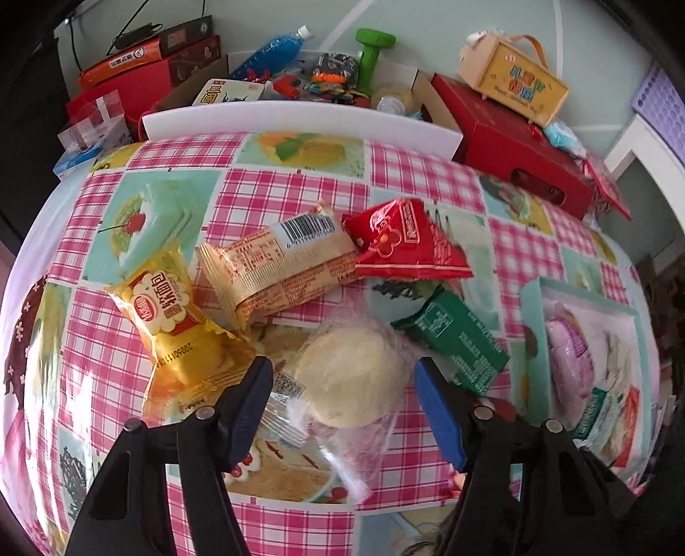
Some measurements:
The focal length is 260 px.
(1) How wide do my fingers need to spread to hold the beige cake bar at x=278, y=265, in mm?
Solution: 47 millimetres
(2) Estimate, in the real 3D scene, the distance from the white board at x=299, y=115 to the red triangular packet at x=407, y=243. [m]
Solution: 0.200 metres
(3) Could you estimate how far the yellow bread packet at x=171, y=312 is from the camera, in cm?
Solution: 10.3 centimetres
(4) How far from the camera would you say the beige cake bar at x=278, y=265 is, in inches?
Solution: 5.3 inches
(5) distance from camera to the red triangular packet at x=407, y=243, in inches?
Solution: 5.6 inches
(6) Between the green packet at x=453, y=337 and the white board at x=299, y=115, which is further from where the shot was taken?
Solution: the white board
